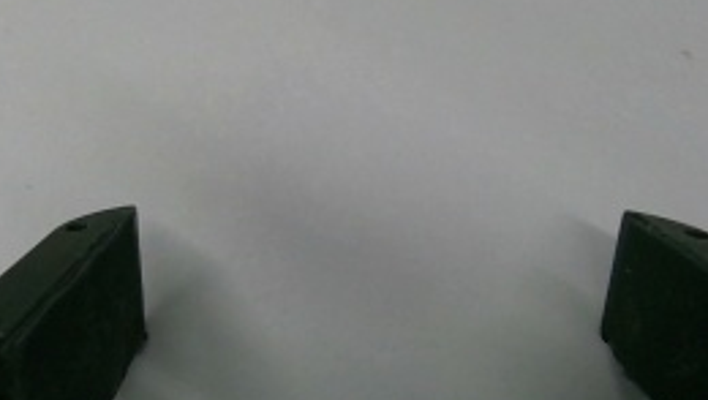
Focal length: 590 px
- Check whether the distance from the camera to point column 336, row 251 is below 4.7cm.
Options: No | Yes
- No
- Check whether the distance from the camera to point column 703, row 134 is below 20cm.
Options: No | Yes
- Yes
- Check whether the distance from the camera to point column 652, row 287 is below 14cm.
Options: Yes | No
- Yes
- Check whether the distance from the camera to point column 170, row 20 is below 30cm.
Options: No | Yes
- Yes
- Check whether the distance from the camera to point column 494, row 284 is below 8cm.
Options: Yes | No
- No
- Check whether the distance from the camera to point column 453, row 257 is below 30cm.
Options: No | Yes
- Yes
